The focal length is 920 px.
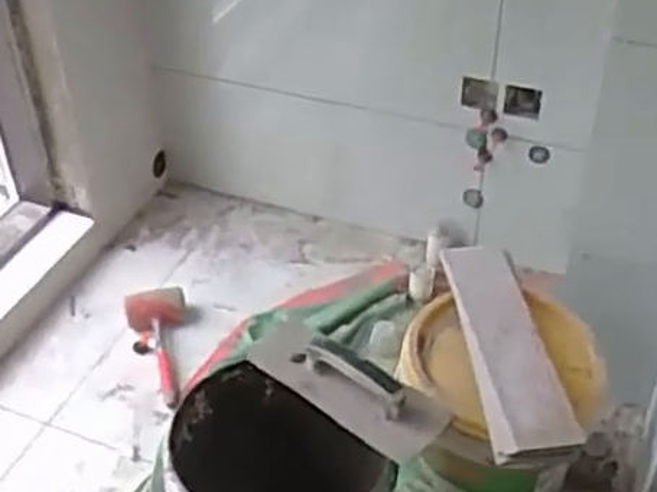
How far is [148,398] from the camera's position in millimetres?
1806

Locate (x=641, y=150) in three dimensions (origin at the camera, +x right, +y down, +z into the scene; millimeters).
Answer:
(608, -185, 1822)

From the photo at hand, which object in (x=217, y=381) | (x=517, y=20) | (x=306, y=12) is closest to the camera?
(x=217, y=381)

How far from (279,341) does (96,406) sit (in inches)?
22.65

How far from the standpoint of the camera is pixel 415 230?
2.18m

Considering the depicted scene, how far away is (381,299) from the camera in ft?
6.61

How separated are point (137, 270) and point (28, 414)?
44.2 cm

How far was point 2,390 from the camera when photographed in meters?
1.84

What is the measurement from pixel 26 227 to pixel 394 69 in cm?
89.5

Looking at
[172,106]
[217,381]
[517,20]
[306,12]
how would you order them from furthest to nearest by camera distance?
[172,106] → [306,12] → [517,20] → [217,381]

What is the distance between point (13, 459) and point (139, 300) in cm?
42.5

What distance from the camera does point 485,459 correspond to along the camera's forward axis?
131.2 centimetres

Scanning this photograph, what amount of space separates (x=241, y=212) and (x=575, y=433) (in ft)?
4.03

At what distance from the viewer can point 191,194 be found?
7.634ft

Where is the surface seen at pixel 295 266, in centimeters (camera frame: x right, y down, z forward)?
(-7.7, 4.7, 214.3)

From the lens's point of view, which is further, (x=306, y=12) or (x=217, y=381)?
(x=306, y=12)

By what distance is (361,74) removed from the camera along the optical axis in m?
2.06

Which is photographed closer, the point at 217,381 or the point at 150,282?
the point at 217,381

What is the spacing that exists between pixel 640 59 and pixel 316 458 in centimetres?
98.7

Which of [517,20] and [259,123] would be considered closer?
[517,20]

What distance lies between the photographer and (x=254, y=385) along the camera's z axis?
53.70 inches

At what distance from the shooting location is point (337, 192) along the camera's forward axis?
2.23 meters

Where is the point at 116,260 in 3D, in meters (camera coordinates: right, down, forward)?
(-0.495, 0.034, 2.134)
